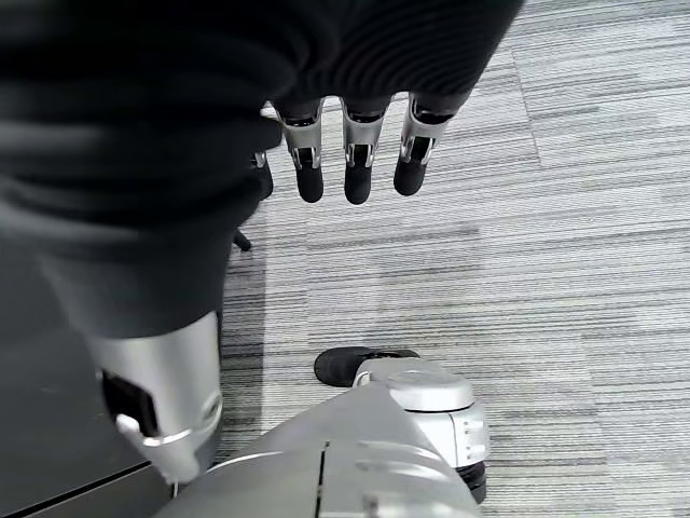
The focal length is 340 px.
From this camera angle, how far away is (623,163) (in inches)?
23.82

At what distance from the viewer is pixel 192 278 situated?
6.6 cm

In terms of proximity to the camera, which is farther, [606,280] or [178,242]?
[606,280]

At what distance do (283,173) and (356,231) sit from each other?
0.207 meters

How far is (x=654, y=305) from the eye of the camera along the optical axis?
1.774 feet

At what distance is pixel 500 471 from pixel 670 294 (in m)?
0.391

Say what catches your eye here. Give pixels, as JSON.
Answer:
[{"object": "striped floor", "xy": [562, 247]}]

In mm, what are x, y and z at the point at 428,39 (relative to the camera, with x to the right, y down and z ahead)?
(21, -49, 72)

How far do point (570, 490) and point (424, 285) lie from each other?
0.368 metres

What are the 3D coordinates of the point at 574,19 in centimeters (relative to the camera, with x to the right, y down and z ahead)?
(50.3, -52.4, 69.1)

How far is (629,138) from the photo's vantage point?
2.014 ft

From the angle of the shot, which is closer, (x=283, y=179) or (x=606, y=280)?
(x=606, y=280)

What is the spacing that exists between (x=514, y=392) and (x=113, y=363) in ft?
1.991

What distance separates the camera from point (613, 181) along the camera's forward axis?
60.0 centimetres

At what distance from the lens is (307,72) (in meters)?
0.074

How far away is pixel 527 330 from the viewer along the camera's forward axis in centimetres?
56.3

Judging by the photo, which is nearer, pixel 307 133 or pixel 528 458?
pixel 307 133

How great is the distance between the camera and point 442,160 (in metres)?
0.663
